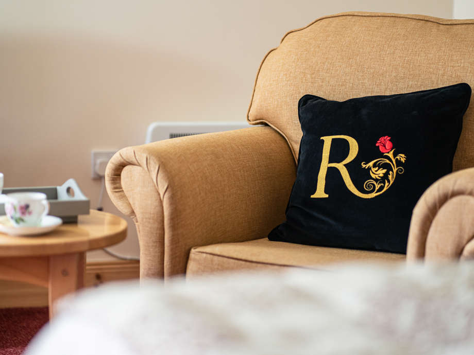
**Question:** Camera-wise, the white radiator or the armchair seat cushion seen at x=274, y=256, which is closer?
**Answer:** The armchair seat cushion

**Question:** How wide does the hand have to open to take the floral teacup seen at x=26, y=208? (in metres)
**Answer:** 0.09 m

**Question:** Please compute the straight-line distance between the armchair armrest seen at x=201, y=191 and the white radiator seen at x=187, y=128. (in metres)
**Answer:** 0.92 m

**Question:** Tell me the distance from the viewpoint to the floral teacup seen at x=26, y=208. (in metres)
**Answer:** 1.78 m

